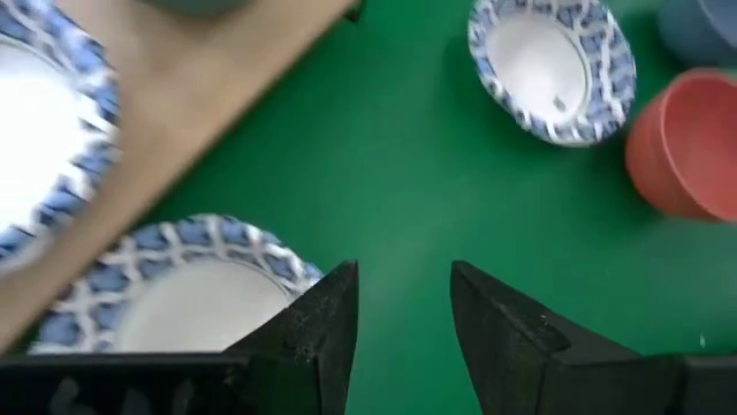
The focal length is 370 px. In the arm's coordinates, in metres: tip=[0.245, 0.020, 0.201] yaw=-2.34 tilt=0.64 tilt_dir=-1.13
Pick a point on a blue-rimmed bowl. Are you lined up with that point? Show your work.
Blue-rimmed bowl: at (200, 276)
Spot straight below the gripper: (320, 295)
Error right in the image ≈ -0.088 m
Error up in the image ≈ 0.013 m
Image right, in the arm's axes = (cos(yaw), sin(yaw)) = (cos(-2.34), sin(-2.34)) = (-0.696, -0.718)
Image up, in the arm's axes = (-sin(yaw), cos(yaw)) = (0.718, -0.696)
Move = error right × image right + error up × image up = -0.088 × (-0.696, -0.718) + 0.013 × (0.718, -0.696) = (0.071, 0.054) m
Target = tip + move = (0.245, 0.020) + (0.071, 0.054) = (0.316, 0.074) m
Distance to move = √(0.071² + 0.054²) = 0.089 m
Lined up (within 0.02 m)? 0.089 ≥ 0.02, so no
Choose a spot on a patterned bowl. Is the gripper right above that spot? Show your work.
Patterned bowl: at (551, 52)
Spot straight below the gripper: (320, 295)
Error right in the image ≈ 0.239 m
Error up in the image ≈ 0.258 m
Image right, in the arm's axes = (cos(yaw), sin(yaw)) = (cos(-2.34), sin(-2.34)) = (-0.696, -0.718)
Image up, in the arm's axes = (-sin(yaw), cos(yaw)) = (0.718, -0.696)
Move = error right × image right + error up × image up = 0.239 × (-0.696, -0.718) + 0.258 × (0.718, -0.696) = (0.019, -0.351) m
Target = tip + move = (0.245, 0.020) + (0.019, -0.351) = (0.264, -0.331) m
Distance to move = √(0.019² + (-0.351)²) = 0.352 m
Lined up (within 0.02 m)? 0.352 ≥ 0.02, so no
